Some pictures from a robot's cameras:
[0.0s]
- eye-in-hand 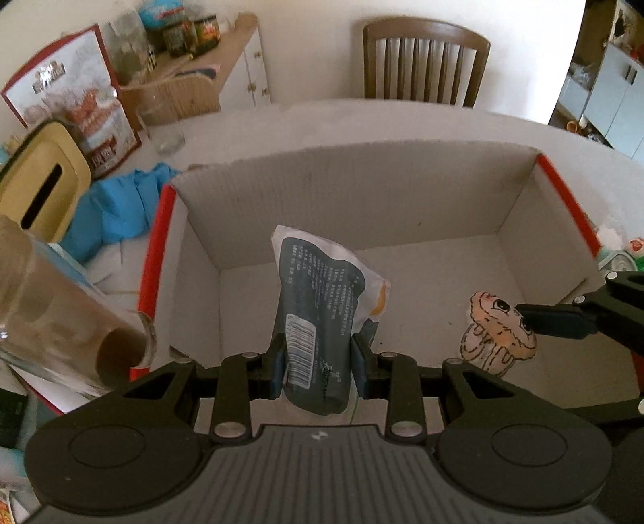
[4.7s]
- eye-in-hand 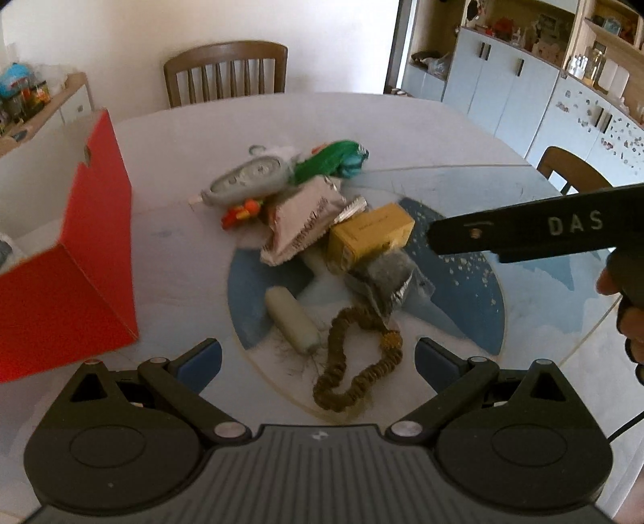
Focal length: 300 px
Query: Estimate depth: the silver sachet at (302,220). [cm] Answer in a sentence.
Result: Its depth is about 22.9 centimetres.
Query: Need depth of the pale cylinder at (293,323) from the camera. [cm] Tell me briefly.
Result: Roughly 18.8 centimetres.
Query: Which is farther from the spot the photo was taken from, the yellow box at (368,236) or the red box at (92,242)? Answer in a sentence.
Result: It would be the yellow box.
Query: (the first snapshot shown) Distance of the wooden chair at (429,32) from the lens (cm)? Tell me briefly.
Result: 69.1 centimetres from the camera.
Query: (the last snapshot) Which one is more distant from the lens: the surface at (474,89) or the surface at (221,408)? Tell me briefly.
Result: Probably the surface at (474,89).
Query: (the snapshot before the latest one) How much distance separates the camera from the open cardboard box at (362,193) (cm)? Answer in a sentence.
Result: It's about 20.7 centimetres away.
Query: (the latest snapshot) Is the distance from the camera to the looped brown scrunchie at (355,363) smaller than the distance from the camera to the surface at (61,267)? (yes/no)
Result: no
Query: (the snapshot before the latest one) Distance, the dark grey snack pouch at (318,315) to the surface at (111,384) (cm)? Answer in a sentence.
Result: It comes to 13.7 centimetres.
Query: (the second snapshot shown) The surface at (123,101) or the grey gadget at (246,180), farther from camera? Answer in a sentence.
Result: The surface at (123,101) lies farther out.
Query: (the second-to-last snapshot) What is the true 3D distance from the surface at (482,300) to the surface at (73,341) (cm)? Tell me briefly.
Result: Roughly 21.6 centimetres.
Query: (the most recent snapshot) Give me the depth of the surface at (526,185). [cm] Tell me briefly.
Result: Roughly 38.6 centimetres from the viewpoint.
